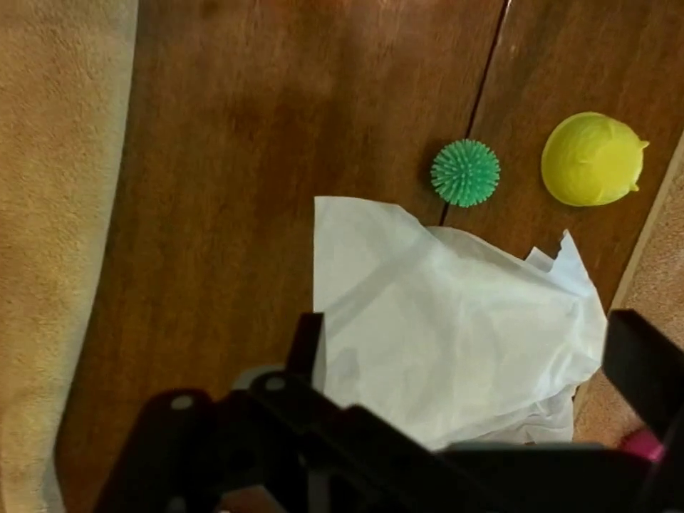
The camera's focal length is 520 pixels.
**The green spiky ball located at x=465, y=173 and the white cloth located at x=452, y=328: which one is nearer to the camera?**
The green spiky ball

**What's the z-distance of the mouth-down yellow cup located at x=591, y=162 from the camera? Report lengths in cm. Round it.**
30 cm

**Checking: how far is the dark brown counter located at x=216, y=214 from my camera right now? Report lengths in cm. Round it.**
31 cm

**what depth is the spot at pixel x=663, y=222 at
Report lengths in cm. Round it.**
35 cm

